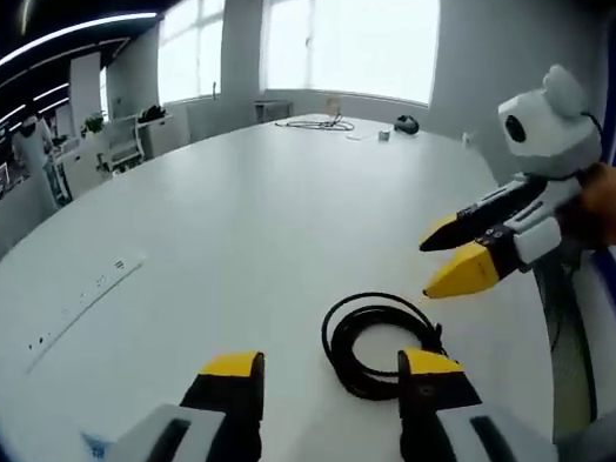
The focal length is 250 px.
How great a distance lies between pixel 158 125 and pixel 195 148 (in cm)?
237.7

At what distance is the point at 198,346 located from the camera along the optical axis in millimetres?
212

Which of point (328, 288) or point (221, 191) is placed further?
point (221, 191)

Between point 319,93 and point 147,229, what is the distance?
7.145 feet

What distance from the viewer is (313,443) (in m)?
0.138

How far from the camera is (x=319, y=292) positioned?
278mm

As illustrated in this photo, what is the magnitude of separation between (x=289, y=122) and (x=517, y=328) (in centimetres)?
135.3

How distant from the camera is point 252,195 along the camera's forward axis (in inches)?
19.26

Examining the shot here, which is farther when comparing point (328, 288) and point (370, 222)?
point (370, 222)

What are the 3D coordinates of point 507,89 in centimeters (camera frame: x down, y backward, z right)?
(-113.2, -119.8, 148.0)

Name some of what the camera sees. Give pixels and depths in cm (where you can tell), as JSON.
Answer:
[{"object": "white round table", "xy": [243, 212], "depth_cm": 43.4}, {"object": "black cable", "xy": [342, 353]}]

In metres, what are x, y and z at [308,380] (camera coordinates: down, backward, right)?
(0.129, -0.188, -0.002)

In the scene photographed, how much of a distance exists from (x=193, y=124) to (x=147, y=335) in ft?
4.923

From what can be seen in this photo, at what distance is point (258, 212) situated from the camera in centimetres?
43.2

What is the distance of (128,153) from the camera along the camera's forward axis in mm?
2283

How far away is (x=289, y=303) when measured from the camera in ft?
0.865

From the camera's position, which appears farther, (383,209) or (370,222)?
(383,209)

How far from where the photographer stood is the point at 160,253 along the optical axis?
0.334 meters
